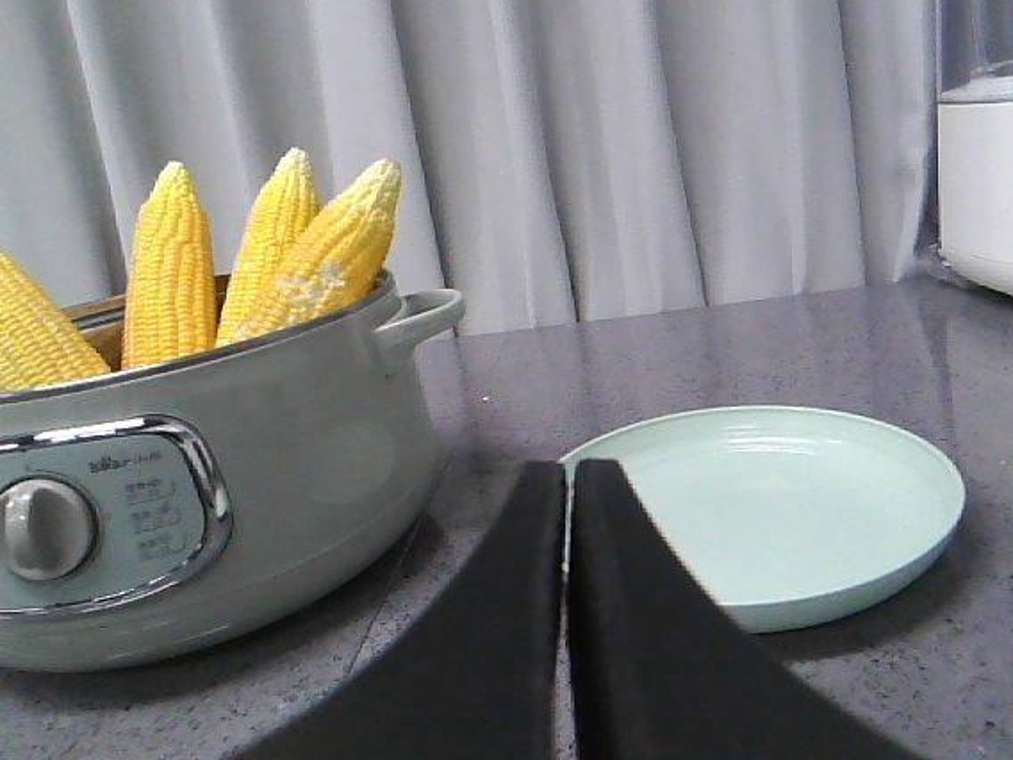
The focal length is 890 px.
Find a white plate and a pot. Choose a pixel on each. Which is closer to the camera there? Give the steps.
White plate: at (803, 514), depth: about 42.3 cm
Pot: at (191, 496), depth: about 35.3 cm
Depths: 35.3 < 42.3
Closer: pot
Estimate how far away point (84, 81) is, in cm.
86.7
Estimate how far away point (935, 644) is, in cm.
33.3
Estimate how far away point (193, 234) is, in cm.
53.5
